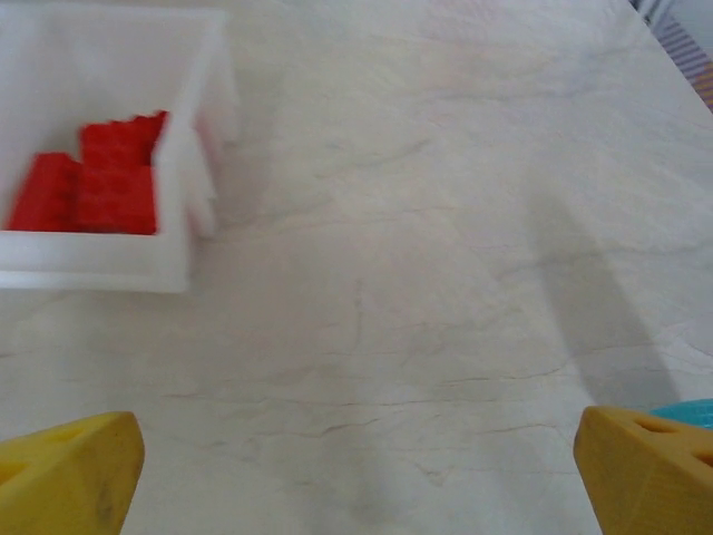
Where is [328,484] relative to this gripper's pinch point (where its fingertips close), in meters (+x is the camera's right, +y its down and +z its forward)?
(-0.012, 0.061, 0.102)

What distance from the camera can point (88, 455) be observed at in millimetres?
76

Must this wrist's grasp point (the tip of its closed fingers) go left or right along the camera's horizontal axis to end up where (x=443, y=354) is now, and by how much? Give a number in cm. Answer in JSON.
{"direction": "right", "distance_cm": 4.8}

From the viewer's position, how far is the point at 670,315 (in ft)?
0.816

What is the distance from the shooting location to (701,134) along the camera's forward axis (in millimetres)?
345

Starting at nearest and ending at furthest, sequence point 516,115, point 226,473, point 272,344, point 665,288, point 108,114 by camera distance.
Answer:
point 226,473
point 272,344
point 665,288
point 108,114
point 516,115

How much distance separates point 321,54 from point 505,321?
29.4 centimetres

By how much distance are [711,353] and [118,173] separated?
0.348 m

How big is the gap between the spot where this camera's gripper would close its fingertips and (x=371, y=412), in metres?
0.126

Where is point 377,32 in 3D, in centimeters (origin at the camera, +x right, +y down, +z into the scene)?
(2.5, -22.9, 42.1)

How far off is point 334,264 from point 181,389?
0.108 m

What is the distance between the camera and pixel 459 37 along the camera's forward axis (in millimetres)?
421

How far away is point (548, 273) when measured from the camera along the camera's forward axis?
0.864 ft

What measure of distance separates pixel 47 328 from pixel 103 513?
19.6 cm

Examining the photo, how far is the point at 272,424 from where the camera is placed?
209 millimetres

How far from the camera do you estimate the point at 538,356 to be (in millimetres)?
232

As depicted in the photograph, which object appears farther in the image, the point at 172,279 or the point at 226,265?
the point at 226,265

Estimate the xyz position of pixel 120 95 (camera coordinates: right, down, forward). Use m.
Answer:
(-0.166, -0.125, 0.313)

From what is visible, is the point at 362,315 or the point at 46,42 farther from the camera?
the point at 46,42

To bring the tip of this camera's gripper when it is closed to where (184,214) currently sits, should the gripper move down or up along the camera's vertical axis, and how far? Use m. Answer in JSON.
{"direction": "up", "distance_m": 0.062}

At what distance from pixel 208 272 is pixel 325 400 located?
0.104 meters

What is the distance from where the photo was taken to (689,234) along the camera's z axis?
0.284 m

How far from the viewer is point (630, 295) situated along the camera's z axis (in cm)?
25.6

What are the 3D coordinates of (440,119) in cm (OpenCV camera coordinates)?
(7.1, -11.8, 34.5)

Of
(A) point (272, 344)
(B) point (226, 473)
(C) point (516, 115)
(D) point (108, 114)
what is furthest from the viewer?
(C) point (516, 115)

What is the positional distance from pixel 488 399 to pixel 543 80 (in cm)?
29.9

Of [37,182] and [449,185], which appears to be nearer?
[37,182]
